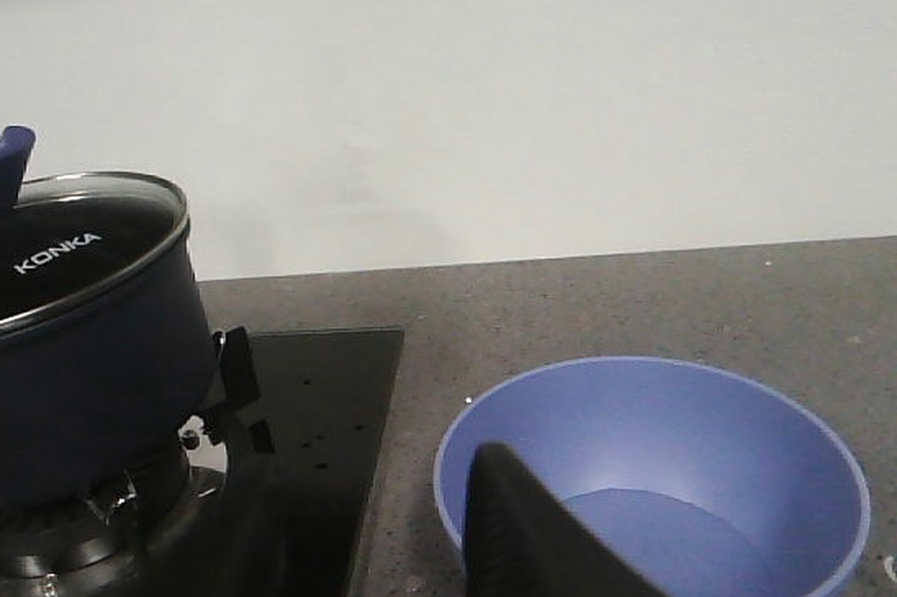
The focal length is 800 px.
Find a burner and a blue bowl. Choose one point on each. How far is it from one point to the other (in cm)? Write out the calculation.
Burner: pixel (7, 579), depth ≈ 36.6 cm
Blue bowl: pixel (712, 481), depth ≈ 34.7 cm
Offset across the image ≈ 31.6 cm
Depth offset = 36.6 - 34.7 = 1.9 cm
Total distance = √(offset across the image² + depth offset²) = √(31.6² + 1.9²) = 31.7 cm
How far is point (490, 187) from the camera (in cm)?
58.6
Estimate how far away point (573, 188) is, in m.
0.58
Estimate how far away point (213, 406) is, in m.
0.45
